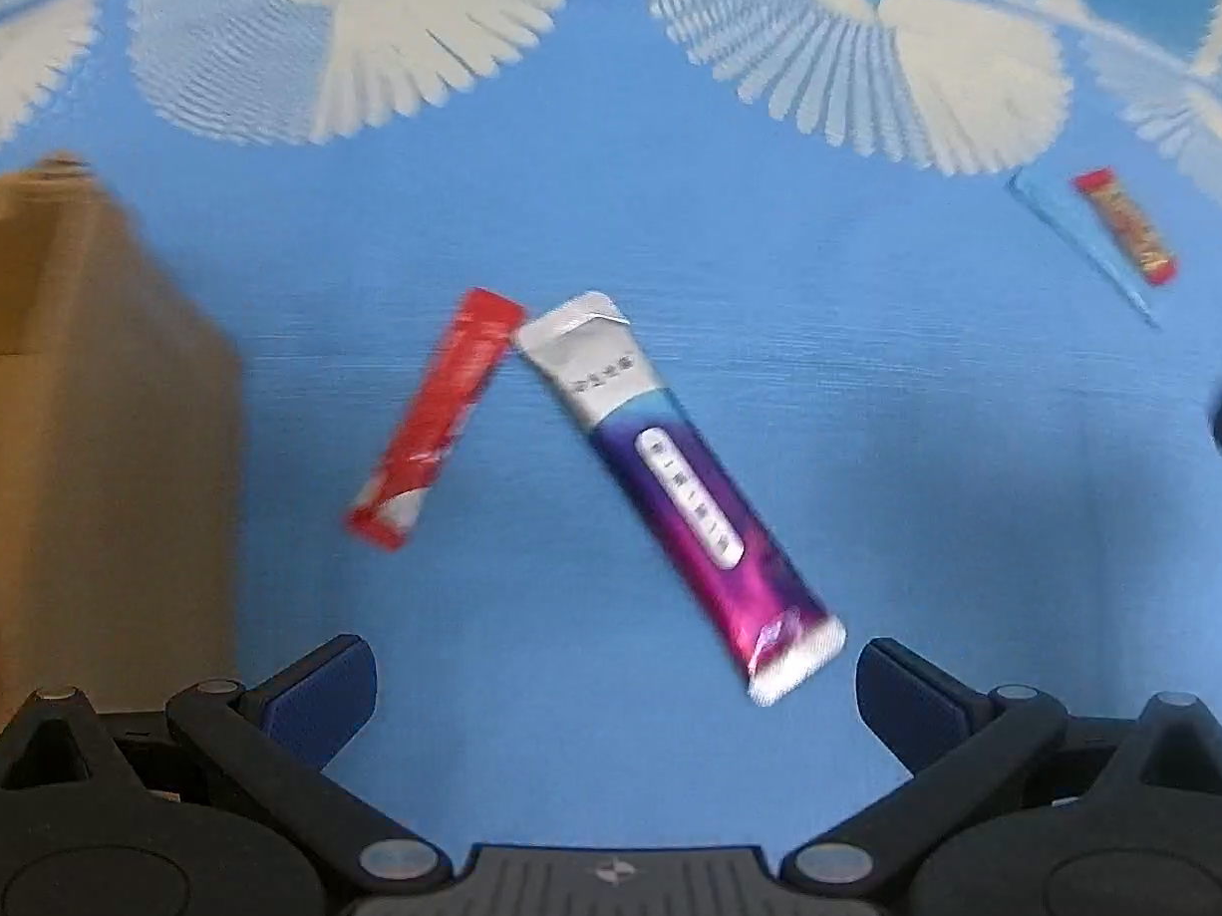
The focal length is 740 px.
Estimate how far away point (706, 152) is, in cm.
30.3
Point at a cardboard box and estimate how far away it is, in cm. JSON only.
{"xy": [40, 407], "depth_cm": 13.1}
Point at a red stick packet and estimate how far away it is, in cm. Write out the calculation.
Location: (477, 339)
Endpoints: (369, 539), (500, 296)
Span in the image = √((500 − 369)² + (539 − 296)²) = 276 px
Physical span ≈ 10.3 cm
Distance from the camera = focal length × physical span / span in the image = 740 × 10.3 / 276 = 27.6 cm
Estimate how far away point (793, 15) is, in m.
0.330
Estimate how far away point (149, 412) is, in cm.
18.7
